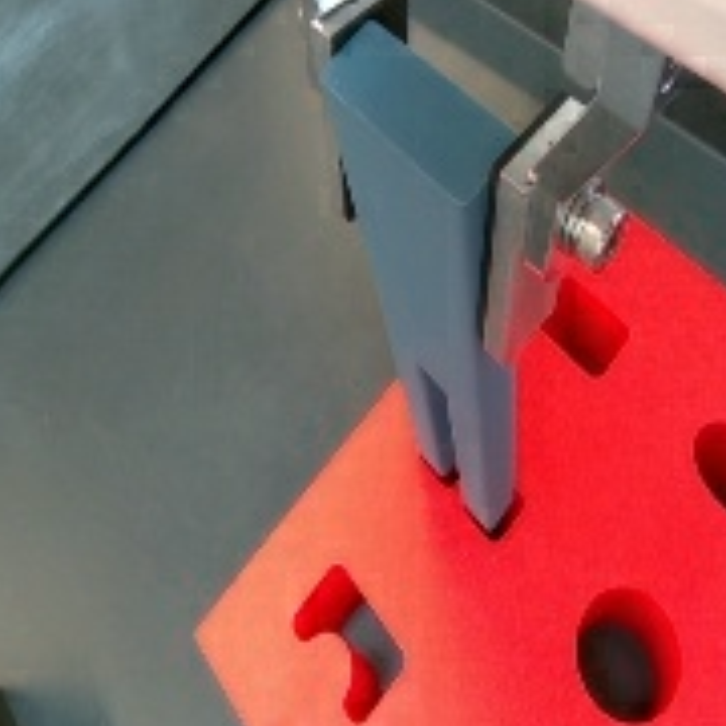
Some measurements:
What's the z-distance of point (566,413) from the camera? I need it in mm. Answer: 248 mm
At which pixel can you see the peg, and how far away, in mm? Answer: (449,312), 136 mm
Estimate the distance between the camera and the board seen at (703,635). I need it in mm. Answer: 208 mm
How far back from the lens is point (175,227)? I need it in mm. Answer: 398 mm
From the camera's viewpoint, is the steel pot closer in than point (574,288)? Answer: steel pot not found
